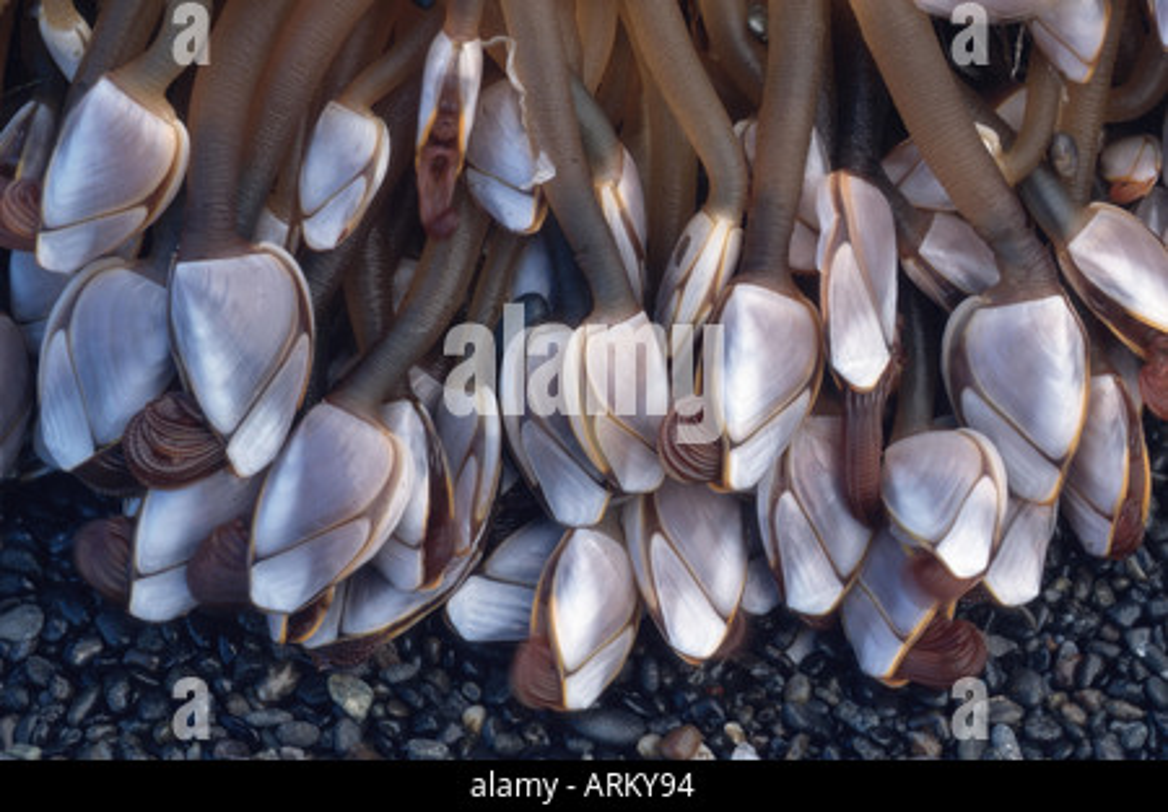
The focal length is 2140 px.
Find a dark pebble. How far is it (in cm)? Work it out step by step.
Location: (608, 727)
Endpoints: (569, 722), (644, 732)
Size in the image = sqrt((644 - 569)^2 + (732 - 722)^2) = 76 px
True size ≈ 1.2 cm
Depth = focal length * true size / size in the image = 2140 * 1.2 / 76 = 33.8 cm
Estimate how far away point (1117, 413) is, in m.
0.334
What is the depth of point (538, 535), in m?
0.345
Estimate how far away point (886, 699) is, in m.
0.344
